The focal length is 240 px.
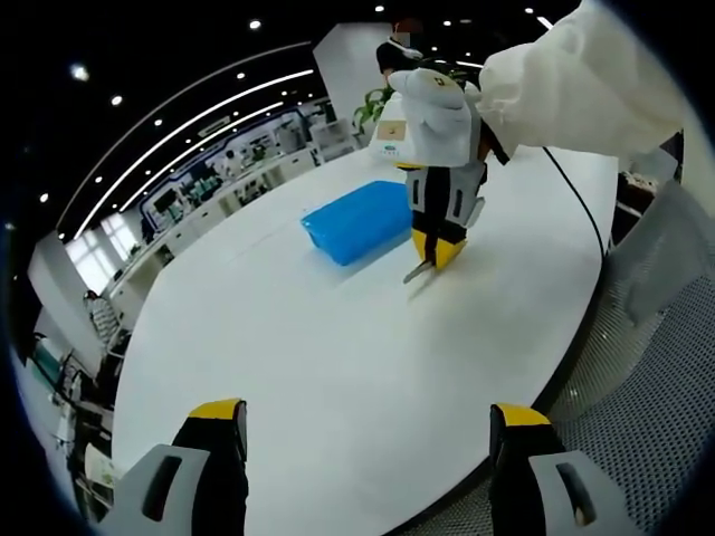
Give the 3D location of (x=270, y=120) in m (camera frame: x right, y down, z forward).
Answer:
(-2.086, -3.524, 3.696)

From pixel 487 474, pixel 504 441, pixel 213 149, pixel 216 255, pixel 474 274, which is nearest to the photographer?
pixel 504 441

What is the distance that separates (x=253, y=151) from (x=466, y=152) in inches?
205.46

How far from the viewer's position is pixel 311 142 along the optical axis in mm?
2484

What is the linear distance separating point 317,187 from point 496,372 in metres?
0.718

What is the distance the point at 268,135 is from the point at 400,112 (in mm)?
5266

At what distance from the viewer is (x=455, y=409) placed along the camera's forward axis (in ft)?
0.494

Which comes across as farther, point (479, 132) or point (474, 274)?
point (474, 274)

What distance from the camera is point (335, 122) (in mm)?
2247

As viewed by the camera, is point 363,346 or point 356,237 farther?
point 356,237

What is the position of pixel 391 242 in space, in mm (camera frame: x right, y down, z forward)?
(30, -65, 334)

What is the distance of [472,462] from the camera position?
0.117 metres

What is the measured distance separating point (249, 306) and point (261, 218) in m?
0.429

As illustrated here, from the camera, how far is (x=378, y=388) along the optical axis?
183 millimetres

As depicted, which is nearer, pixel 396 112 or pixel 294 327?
pixel 396 112

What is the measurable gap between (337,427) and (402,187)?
13.79 inches

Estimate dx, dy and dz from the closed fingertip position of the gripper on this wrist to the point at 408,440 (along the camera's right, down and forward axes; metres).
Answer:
(0.024, 0.052, 0.028)

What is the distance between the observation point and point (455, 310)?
0.711 ft

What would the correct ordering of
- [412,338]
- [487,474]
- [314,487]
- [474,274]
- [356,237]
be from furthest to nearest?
[356,237] > [474,274] > [412,338] > [314,487] > [487,474]

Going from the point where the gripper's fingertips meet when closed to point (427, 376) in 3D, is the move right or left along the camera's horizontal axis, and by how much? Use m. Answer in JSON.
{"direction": "right", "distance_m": 0.043}

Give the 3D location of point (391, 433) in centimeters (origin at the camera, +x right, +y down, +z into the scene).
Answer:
(1.6, 10.8, 15.1)

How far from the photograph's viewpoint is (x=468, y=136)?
0.134 metres

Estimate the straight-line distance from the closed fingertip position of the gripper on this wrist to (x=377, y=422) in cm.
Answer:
6.4

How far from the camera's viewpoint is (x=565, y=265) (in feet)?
0.681

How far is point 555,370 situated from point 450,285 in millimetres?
140

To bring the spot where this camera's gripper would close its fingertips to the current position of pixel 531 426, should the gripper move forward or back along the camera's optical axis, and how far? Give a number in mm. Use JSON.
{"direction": "back", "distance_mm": 48}

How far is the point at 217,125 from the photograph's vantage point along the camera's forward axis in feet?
10.724
